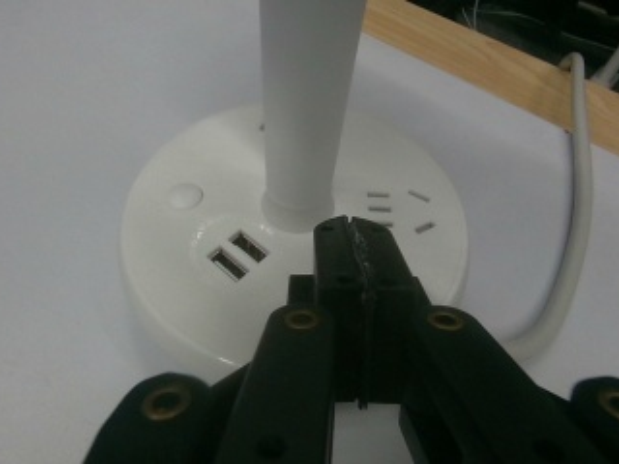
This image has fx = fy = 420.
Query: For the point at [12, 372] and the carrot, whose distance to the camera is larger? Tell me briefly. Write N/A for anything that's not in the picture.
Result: N/A
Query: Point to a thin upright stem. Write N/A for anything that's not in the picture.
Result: [308, 95]
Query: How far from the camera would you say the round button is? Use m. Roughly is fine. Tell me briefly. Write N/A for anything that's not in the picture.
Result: About 0.14 m.
